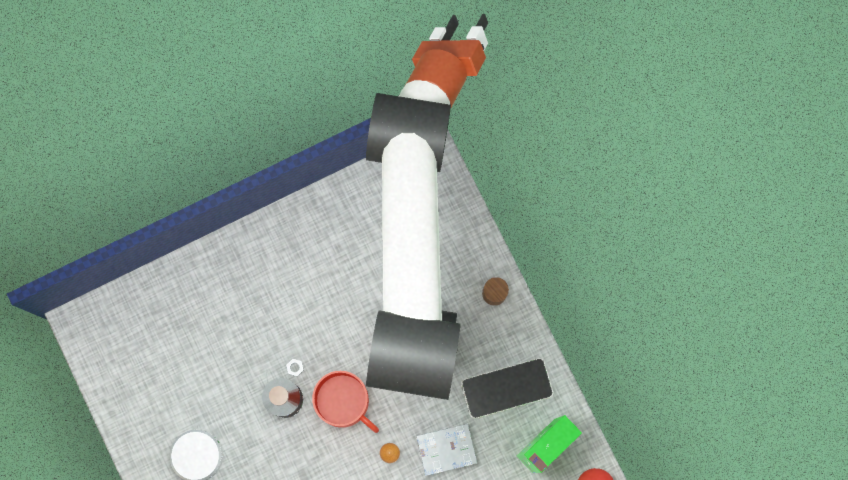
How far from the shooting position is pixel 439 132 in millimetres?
2175

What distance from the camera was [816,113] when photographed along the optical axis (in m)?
3.331

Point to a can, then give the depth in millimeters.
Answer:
(196, 455), 2558 millimeters

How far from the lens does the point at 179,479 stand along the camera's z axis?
258.6 centimetres

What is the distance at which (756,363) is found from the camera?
10.670 feet

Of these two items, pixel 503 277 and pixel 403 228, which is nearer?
pixel 403 228

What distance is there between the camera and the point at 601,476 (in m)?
2.540

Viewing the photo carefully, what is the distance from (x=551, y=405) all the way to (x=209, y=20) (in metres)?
1.248

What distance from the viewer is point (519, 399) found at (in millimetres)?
2602

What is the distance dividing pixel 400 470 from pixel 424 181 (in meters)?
0.653

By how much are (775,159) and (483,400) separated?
3.473 feet

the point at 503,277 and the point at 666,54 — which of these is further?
the point at 666,54

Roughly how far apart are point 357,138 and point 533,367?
48.7 centimetres

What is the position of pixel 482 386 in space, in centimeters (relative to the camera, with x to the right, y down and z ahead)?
(9.8, 24.4, 260.5)

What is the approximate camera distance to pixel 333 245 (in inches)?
104.17

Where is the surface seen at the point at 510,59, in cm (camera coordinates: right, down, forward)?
(18.5, -38.6, 334.3)

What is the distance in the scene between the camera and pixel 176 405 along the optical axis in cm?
260.4

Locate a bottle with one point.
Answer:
(282, 398)

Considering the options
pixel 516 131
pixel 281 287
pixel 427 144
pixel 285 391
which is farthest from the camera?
pixel 516 131
